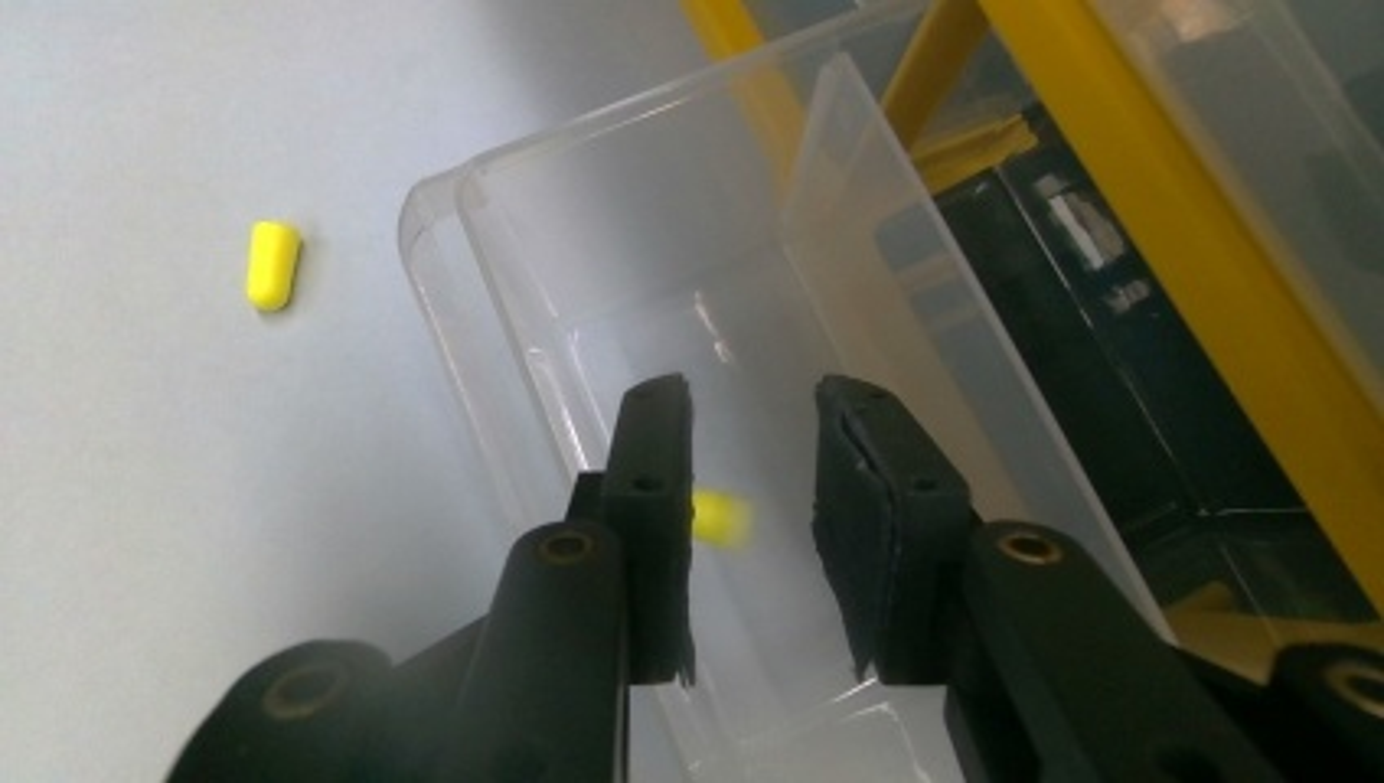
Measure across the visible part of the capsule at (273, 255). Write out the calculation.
Actual size ≈ 2.5 cm
Opposite edges: (268, 311), (276, 223)
Size in the image = √((276 − 268)² + (311 − 223)²) = 88 px
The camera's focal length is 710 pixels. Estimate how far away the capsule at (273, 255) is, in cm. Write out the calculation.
Distance from the camera = focal length × actual size ÷ size in the image = 710 × 2.5 ÷ 88 = 20.2 cm
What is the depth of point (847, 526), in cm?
9.0
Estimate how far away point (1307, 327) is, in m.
0.086
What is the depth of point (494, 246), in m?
0.109
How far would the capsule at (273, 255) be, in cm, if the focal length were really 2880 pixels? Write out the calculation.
Distance from the camera = focal length × actual size ÷ size in the image = 2880 × 2.5 ÷ 88 = 81.8 cm
